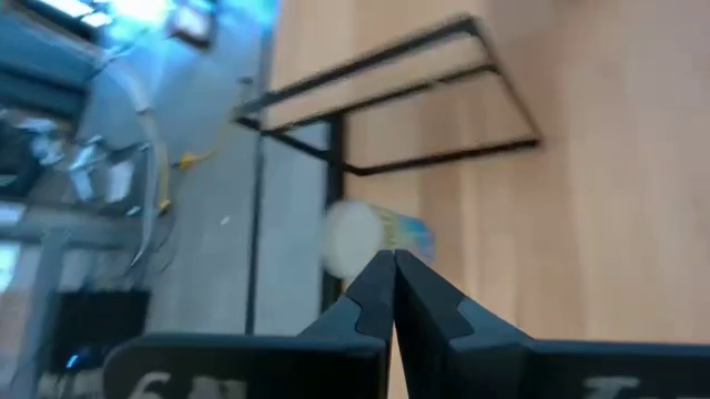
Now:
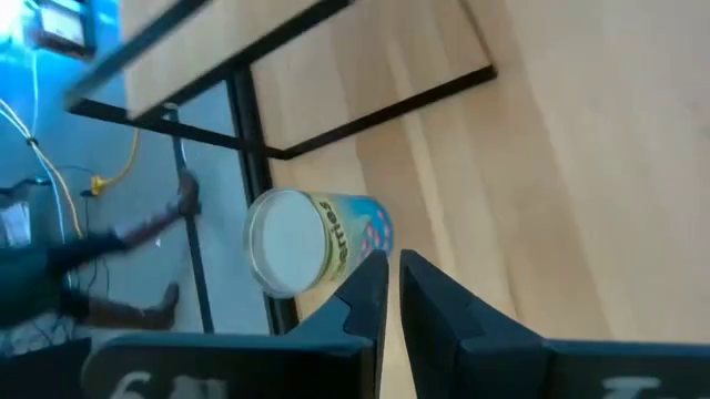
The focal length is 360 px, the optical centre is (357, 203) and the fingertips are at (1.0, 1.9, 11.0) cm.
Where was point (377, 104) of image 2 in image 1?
[442, 148]
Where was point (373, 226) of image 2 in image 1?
[417, 242]
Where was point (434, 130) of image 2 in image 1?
[483, 178]
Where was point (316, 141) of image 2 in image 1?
[387, 167]
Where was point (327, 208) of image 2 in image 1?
[386, 221]
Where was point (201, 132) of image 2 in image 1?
[300, 143]
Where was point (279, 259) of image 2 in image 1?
[344, 254]
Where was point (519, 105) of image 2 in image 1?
[556, 173]
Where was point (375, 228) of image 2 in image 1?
[419, 244]
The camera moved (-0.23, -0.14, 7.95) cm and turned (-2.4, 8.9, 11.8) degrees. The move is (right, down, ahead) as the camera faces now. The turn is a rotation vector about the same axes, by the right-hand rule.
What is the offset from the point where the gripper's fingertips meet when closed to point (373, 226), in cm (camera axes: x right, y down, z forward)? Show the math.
Same point in image 1: (417, 242)
Lens distortion: small
Corrected for the turn = (417, 242) rotated by (2.4, -8.9, -11.8) degrees = (366, 219)
Disparity in x = 366 − 373 = -7 px, too small to triangulate
Depth ≈ 26.6 cm
Right of the camera = (x − centre x) × depth / focal length = (373 − 357) × 26.6 / 360 = 1.2 cm
Down from the camera = (y − centre y) × depth / focal length = (226 − 203) × 26.6 / 360 = 1.7 cm
Offset = (right, down, depth) − fingertips = (1.2, 1.7, 26.6) − (1.0, 1.9, 11.0) = (0.2, -0.2, 15.6) cm
Between the fingers? no
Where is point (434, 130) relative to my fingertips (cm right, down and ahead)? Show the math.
Same point in image 1: (483, 178)
Lens distortion: small
Corrected for the turn = (483, 178) rotated by (2.4, -8.9, -11.8) degrees = (415, 145)
Disparity in x = 415 − 434 = -19 px
Pixels from centre = 415 − 357 = 58 px
Depth = (focal length × move right − pixels from centre × move ahead) / disparity = (360 × (-0.23) − 58 × 7.95) / (-19) = (-82.8 − 461.1) / (-19) = -543.9 / (-19) = 28.6 cm
Right of the camera = (x − centre x) × depth / focal length = (434 − 357) × 28.6 / 360 = 6.1 cm
Down from the camera = (y − centre y) × depth / focal length = (130 − 203) × 28.6 / 360 = -5.8 cm
Offset = (right, down, depth) − fingertips = (6.1, -5.8, 28.6) − (1.0, 1.9, 11.0) = (5.1, -7.7, 17.6) cm
Between the fingers? no
